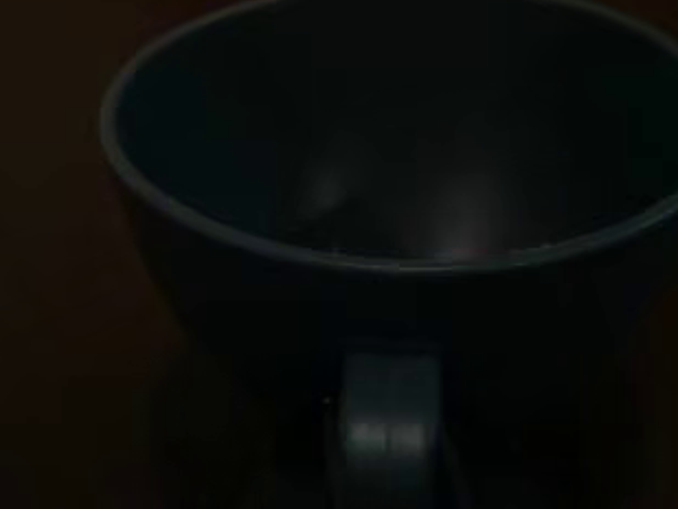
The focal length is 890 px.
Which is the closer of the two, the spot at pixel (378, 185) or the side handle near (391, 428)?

The side handle near (391, 428)

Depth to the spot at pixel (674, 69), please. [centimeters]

15.0 cm

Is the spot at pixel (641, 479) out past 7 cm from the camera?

Yes

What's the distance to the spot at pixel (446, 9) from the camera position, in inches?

6.9 in

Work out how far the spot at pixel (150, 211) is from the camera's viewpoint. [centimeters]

11.1 cm

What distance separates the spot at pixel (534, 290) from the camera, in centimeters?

10.3 cm

